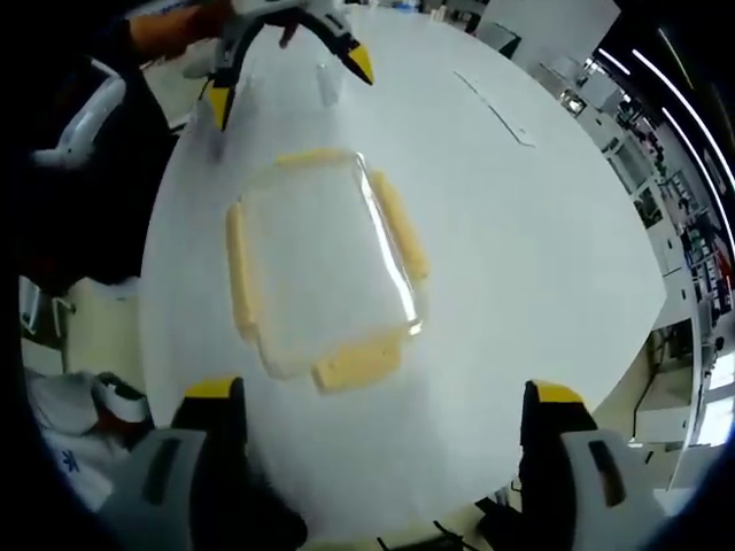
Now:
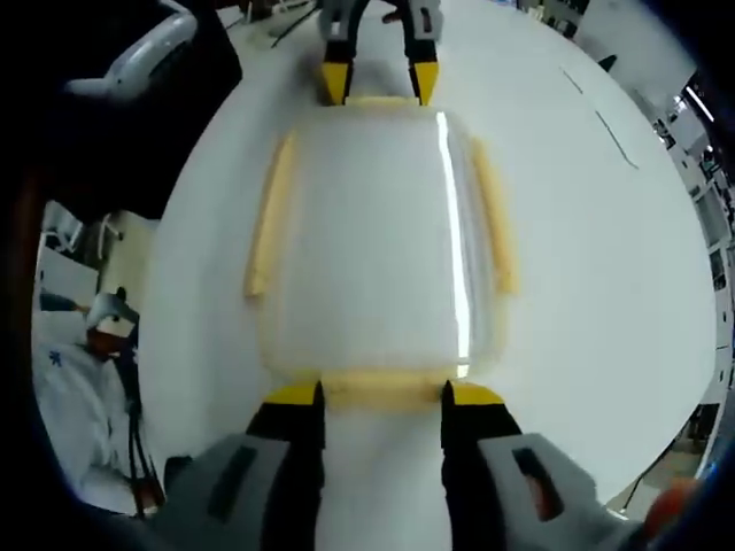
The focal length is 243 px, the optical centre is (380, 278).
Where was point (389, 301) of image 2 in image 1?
[341, 302]
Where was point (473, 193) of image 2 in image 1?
[380, 213]
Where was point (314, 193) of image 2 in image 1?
[268, 242]
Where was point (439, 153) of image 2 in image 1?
[350, 189]
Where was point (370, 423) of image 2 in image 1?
[355, 389]
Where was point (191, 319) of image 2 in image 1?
[199, 361]
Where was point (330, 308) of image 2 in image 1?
[303, 318]
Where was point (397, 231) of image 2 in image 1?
[334, 255]
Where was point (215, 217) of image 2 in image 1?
[195, 276]
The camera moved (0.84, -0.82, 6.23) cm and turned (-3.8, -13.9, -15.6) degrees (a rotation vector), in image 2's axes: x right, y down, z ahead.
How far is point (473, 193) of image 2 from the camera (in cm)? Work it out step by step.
In image 1: (380, 213)
Lens distortion: too large to triangulate
Estimated depth ~ 14.9 cm
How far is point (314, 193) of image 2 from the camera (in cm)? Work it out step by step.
In image 1: (268, 242)
Lens distortion: too large to triangulate
Estimated depth ~ 15.0 cm
